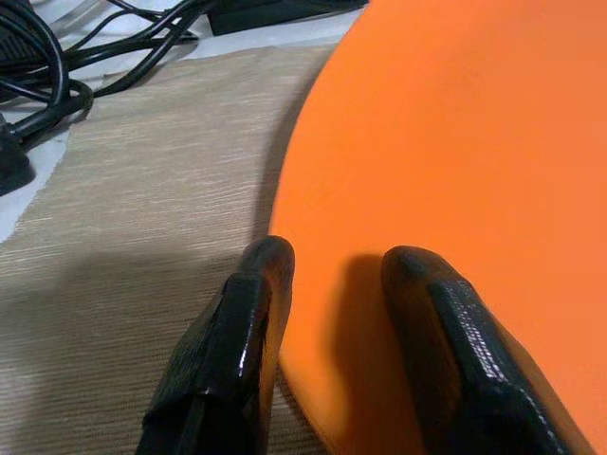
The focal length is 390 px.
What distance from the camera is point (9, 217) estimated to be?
17.7cm

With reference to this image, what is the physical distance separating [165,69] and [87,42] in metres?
0.105

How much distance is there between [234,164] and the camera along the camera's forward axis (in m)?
0.176

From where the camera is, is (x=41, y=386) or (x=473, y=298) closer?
(x=473, y=298)

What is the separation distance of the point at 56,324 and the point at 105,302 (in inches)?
0.64

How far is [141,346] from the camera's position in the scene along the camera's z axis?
113mm

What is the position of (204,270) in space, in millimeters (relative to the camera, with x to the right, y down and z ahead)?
(-34, 15, 130)

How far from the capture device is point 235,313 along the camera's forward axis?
0.067 metres

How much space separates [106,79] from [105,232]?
0.160 m

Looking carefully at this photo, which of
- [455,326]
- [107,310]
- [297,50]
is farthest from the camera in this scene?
[297,50]

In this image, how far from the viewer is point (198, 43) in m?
0.311

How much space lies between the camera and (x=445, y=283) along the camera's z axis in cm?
7.2

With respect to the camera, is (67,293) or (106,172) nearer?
(67,293)

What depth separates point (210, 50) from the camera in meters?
0.298

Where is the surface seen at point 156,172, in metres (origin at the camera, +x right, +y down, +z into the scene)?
(-0.071, -0.026, 0.181)

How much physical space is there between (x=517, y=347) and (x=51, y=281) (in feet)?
0.490

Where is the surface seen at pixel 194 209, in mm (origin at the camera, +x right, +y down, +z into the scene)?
(-45, -7, 156)

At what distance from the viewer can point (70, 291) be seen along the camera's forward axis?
5.28 inches

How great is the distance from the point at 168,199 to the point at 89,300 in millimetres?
53

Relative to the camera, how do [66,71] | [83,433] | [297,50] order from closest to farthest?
[83,433] → [66,71] → [297,50]

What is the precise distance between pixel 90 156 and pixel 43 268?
80mm

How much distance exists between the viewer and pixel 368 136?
0.134m

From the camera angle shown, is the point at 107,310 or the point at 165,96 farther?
the point at 165,96
